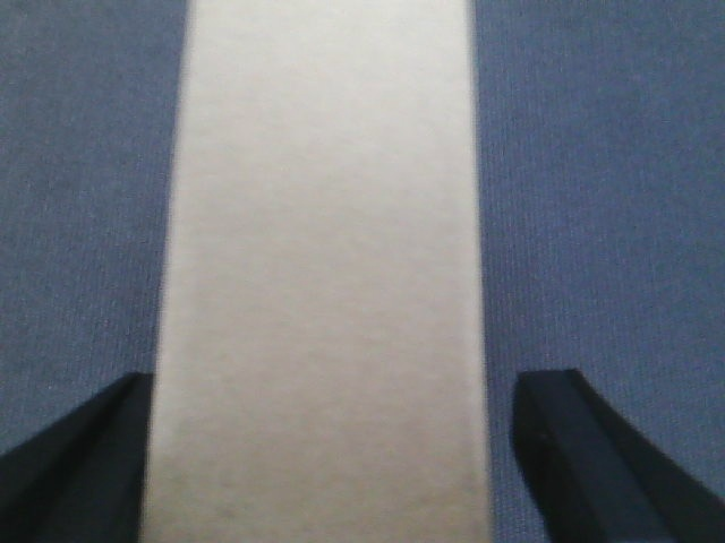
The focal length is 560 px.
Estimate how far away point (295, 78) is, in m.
0.09
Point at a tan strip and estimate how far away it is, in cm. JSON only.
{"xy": [318, 412], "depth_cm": 7.9}
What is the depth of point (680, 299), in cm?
24.7
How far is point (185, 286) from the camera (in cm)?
8.4
